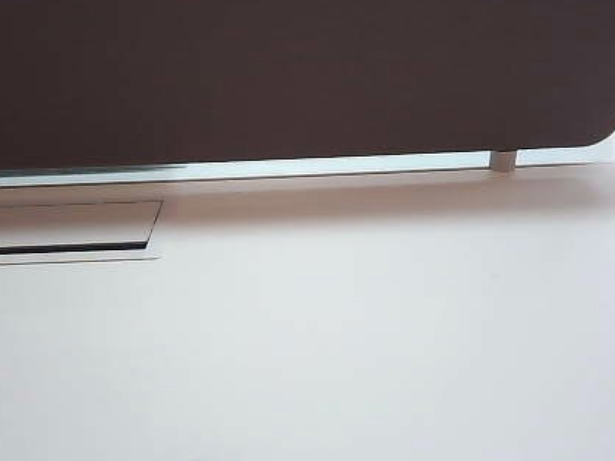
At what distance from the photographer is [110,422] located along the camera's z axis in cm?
34.4

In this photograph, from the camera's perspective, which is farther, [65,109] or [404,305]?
[65,109]

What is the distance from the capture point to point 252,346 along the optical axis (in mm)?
402

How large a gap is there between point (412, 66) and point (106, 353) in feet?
1.18

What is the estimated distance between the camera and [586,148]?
2.301 feet

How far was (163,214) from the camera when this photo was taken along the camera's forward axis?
1.882ft

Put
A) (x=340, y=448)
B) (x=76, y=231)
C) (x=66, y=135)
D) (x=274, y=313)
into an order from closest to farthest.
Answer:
(x=340, y=448)
(x=274, y=313)
(x=76, y=231)
(x=66, y=135)

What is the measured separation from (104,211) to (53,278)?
0.372 ft

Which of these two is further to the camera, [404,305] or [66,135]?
[66,135]

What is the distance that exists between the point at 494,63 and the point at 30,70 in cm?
40.4

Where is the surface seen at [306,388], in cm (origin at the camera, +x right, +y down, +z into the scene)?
(0.0, 8.7, 36.7)

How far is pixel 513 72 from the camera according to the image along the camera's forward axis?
60.1cm

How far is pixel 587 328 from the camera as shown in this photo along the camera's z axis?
415 mm

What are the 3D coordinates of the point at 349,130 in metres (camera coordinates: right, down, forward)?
(0.038, -0.092, 0.616)

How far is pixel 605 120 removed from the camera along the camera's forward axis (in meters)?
0.63

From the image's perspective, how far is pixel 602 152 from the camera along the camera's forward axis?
0.69m

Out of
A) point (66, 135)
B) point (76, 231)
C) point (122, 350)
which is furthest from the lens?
point (66, 135)

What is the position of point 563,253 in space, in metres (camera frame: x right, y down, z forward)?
(0.188, 0.017, 0.500)

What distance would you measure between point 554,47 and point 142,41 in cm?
35.5

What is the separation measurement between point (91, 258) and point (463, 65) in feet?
1.17

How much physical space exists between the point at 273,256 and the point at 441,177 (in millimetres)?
215

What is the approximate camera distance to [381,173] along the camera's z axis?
0.65 meters

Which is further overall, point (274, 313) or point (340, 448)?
point (274, 313)
